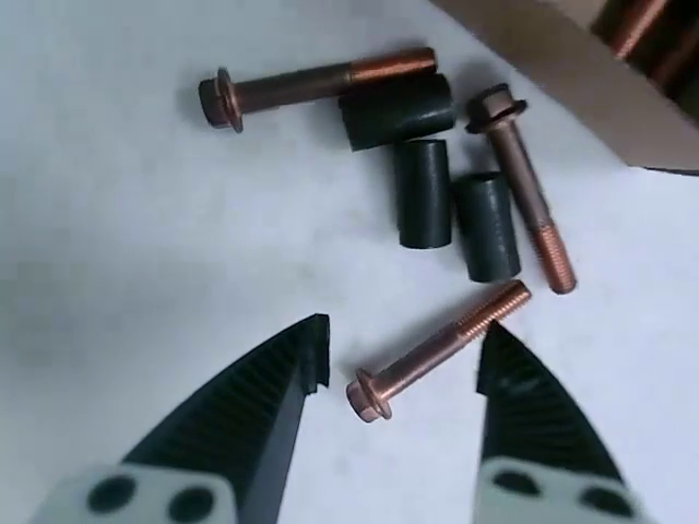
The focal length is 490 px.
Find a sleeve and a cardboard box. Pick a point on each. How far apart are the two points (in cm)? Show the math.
Sleeve: at (395, 109), depth ≈ 14.9 cm
Cardboard box: at (568, 60), depth ≈ 12.7 cm
Difference in the image plane ≈ 4.3 cm
Depth difference = 14.9 - 12.7 = 2.2 cm
Distance = √(difference in the image plane² + depth difference²) = √(4.3² + 2.2²) = 4.8 cm
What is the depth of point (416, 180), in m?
0.156
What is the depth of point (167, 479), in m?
0.076
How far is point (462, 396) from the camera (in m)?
0.191
